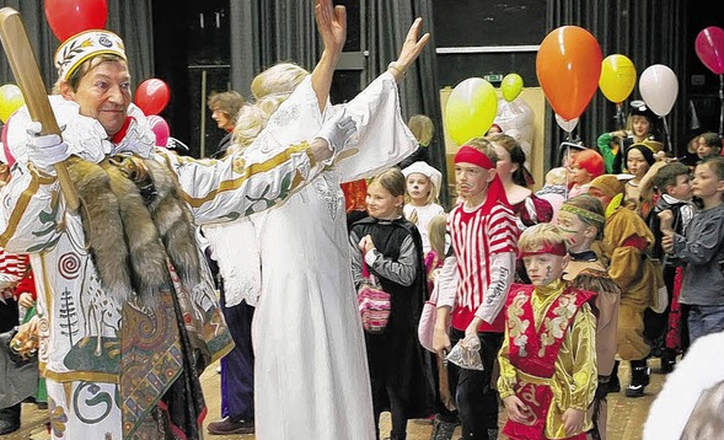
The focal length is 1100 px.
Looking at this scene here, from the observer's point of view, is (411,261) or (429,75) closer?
(411,261)

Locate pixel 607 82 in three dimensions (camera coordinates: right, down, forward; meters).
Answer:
(1.87, -1.04, 8.39)

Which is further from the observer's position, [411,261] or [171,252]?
[411,261]

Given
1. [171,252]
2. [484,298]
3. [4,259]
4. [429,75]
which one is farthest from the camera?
[429,75]

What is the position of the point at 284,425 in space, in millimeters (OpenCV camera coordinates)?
(-240, 637, 3413)

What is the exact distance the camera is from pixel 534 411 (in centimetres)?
373

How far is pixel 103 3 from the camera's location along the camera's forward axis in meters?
3.01

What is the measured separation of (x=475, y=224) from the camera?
4.12m

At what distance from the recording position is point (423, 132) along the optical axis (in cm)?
759

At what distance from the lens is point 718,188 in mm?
5082

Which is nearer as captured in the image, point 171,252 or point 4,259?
point 171,252

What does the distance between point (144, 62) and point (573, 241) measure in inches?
302

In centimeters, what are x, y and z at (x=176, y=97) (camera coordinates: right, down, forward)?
(-194, -128, 1149)

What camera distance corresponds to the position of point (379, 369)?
179 inches

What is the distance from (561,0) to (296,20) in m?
2.60

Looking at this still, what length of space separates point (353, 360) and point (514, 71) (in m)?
8.06

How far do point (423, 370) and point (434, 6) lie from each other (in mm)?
7281

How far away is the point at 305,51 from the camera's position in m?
10.1

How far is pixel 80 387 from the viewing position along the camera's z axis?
2555 mm

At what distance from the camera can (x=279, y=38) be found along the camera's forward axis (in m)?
10.1

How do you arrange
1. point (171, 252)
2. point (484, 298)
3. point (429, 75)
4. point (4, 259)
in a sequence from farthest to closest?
1. point (429, 75)
2. point (4, 259)
3. point (484, 298)
4. point (171, 252)

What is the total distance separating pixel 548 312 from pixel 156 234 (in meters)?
1.57

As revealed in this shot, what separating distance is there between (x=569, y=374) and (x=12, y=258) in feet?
8.86
